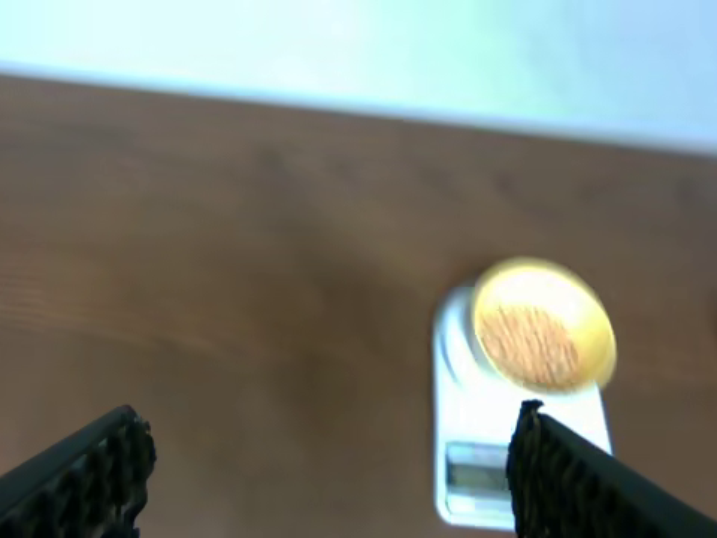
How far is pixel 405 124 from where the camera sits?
63.8cm

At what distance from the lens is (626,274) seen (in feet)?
1.822

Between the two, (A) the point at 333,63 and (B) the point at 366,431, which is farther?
(A) the point at 333,63

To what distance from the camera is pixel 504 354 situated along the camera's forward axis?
16.73 inches

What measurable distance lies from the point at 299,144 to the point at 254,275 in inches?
7.68

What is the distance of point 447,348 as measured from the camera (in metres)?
0.439

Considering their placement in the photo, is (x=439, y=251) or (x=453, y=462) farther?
(x=439, y=251)

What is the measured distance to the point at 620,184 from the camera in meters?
0.630

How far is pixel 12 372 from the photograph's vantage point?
40.8cm

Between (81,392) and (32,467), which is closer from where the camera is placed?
(32,467)

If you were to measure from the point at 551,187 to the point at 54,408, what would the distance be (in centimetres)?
58.4

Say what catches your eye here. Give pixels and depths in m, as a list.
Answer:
- bowl [601,347]: 0.413 m

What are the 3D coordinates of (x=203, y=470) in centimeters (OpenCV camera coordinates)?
(-12.7, 16.5, 39.0)

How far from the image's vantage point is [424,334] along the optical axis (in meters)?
0.483

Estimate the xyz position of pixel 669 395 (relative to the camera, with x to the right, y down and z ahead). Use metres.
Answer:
(0.303, 0.123, 0.483)

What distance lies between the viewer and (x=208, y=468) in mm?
391

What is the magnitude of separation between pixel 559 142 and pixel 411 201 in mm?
240

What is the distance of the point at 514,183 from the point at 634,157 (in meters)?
0.188
